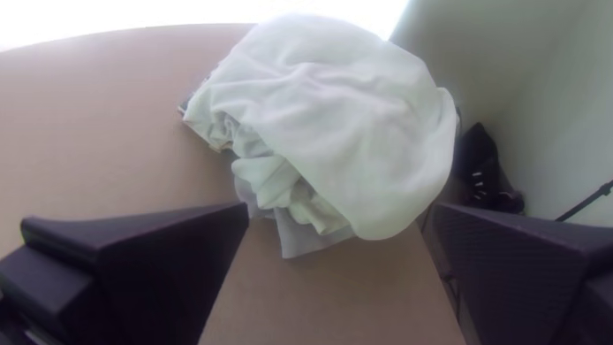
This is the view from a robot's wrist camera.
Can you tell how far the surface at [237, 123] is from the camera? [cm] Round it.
28 cm.

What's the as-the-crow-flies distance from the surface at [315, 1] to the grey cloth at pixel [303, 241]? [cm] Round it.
65 cm.

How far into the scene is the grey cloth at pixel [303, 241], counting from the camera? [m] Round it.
0.31 m.

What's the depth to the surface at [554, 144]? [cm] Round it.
111 cm.

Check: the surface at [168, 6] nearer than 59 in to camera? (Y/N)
Y.

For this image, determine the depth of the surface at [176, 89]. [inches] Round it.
16 in.

